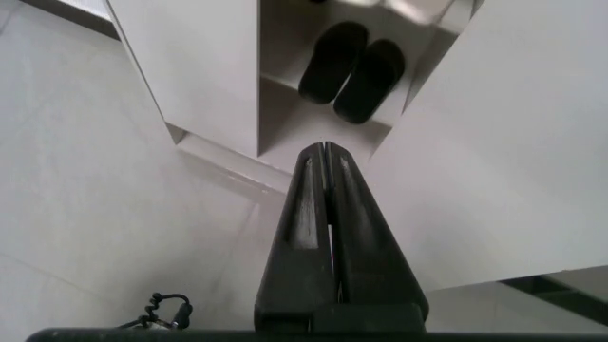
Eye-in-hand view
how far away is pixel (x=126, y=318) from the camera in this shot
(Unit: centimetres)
around 76.8cm
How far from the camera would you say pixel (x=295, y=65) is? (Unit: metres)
around 0.607m
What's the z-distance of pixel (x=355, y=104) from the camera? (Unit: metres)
around 0.556m
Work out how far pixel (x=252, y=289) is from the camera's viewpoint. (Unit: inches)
around 31.5in
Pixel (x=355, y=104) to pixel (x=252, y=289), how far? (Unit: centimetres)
around 54.2cm
